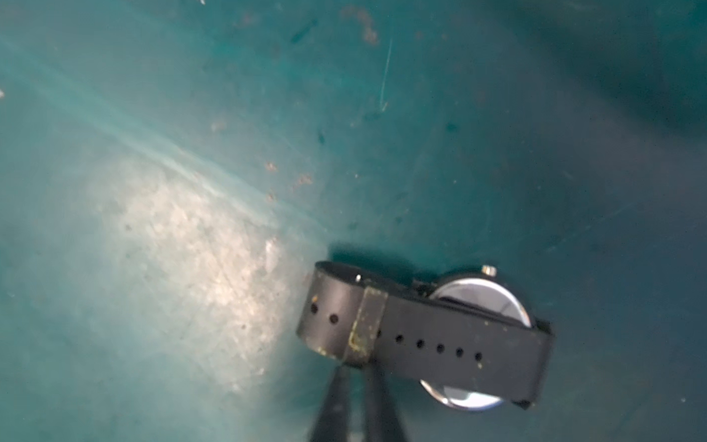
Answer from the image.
The camera depth at point (274,98) is 10.9cm.
The photo places point (696,45) at a depth of 11.3cm.
From the lens, point (142,129) is about 10.8cm away.
Seen from the camera, point (694,242) lies at a depth of 11.7cm.
Straight-line distance, point (274,98) to point (142,129): 4.5cm.
